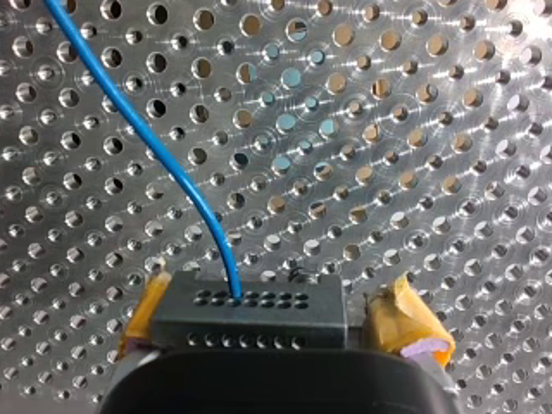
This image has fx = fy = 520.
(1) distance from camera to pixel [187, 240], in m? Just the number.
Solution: 0.262
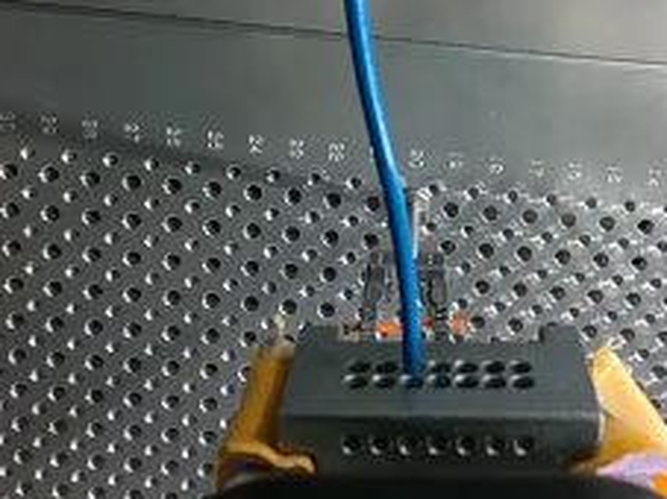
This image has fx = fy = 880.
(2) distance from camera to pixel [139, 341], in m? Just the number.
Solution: 0.479
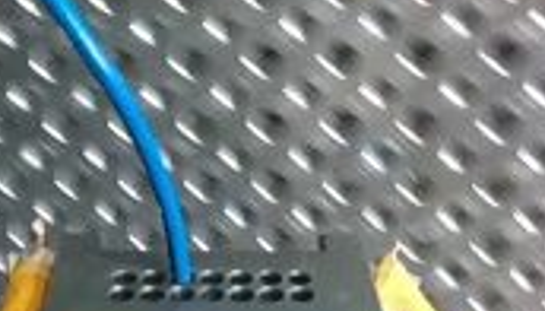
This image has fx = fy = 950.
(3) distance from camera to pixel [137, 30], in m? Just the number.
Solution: 0.253
